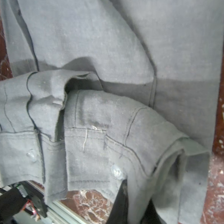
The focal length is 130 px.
> Pick the nearer of point <122, 78> and point <72, 187>.
Options: point <72, 187> | point <122, 78>
point <122, 78>
> What's the range from the camera to the buttoned cuffs at <92, 140>?
Options: 38 mm | 64 mm | 108 mm | 23 mm
108 mm
> i need the depth for point <192, 195>
Options: 62 mm | 40 mm | 98 mm
98 mm
> I'd like the distance from the camera to point <21, 65>.
Options: 93 mm | 540 mm | 167 mm | 300 mm
167 mm
> Tell me the distance from the viewpoint to point <159, 110>.
Options: 94 mm | 169 mm | 52 mm
94 mm
